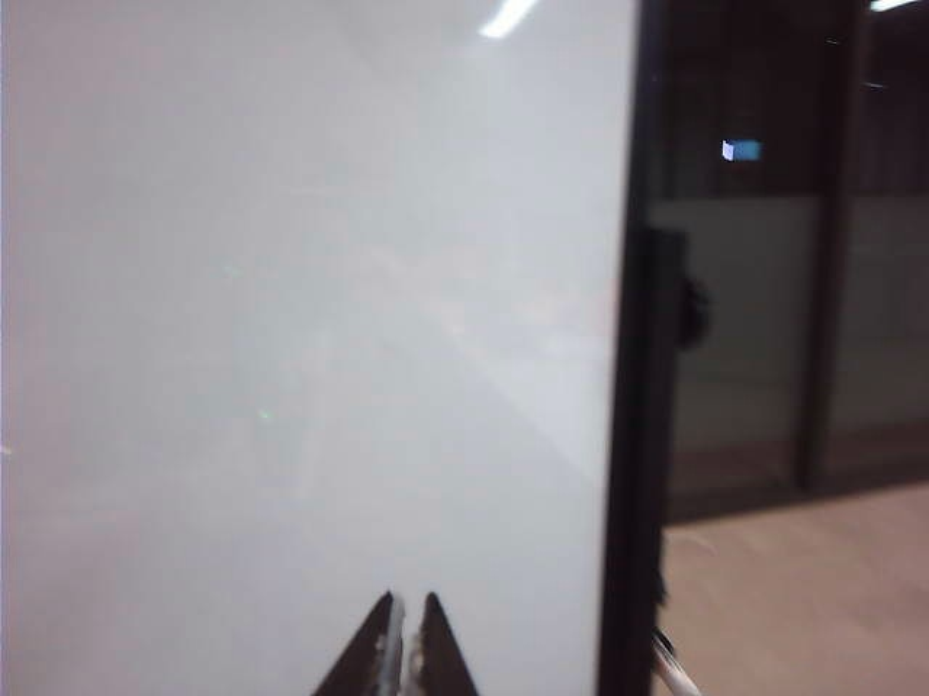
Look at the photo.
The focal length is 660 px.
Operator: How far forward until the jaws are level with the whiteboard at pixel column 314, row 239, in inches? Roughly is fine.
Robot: 11in
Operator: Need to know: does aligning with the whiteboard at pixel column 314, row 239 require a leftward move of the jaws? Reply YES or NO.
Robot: YES
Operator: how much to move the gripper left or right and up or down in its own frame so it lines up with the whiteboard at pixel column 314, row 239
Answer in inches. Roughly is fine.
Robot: 3in left and 2in down
